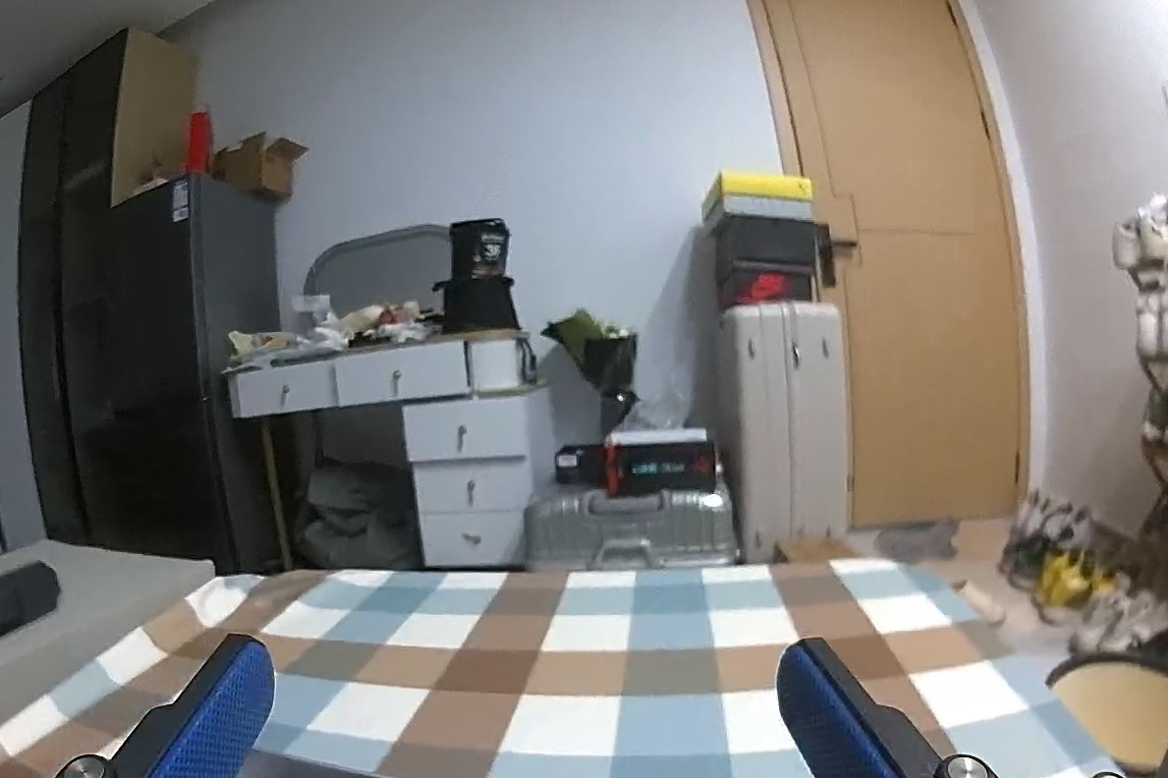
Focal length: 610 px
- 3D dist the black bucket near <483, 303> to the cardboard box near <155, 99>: 184.5cm
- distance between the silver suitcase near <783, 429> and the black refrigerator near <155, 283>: 196.0cm
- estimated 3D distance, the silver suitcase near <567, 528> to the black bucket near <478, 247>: 78.0cm
